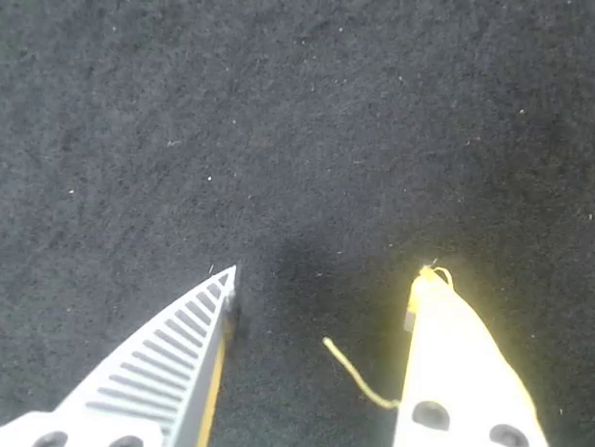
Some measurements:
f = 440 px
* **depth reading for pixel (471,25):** 0.141 m
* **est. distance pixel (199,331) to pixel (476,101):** 0.112 m
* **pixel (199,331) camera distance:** 0.101 m
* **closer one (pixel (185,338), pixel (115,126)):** pixel (185,338)
